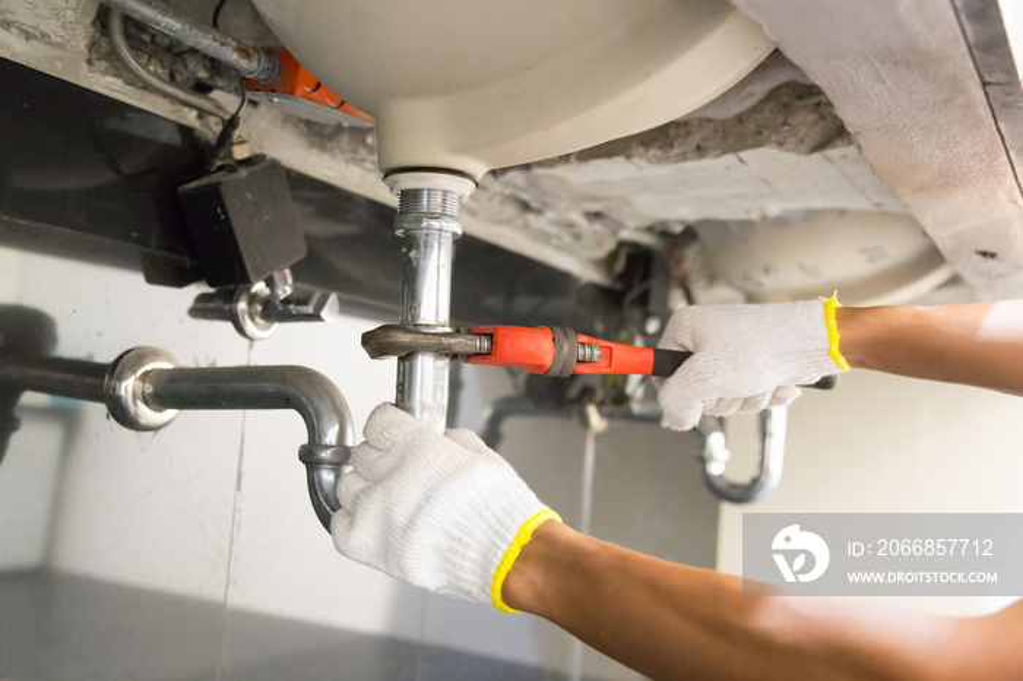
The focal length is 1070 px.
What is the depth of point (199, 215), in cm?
84.1
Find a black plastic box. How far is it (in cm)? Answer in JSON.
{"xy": [243, 222], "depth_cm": 83.9}
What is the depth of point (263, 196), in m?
0.85
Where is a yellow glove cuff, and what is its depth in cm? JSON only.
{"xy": [515, 554], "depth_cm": 65.2}
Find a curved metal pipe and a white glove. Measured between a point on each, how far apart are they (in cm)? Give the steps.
Curved metal pipe: at (271, 396), depth ≈ 75.6 cm
White glove: at (434, 509), depth ≈ 66.2 cm
Difference in the image plane ≈ 13.8 cm
Depth difference = 75.6 - 66.2 = 9.4 cm
Straight-line distance = √(difference in the image plane² + depth difference²) = √(13.8² + 9.4²) = 16.7 cm
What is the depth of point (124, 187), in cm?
81.8
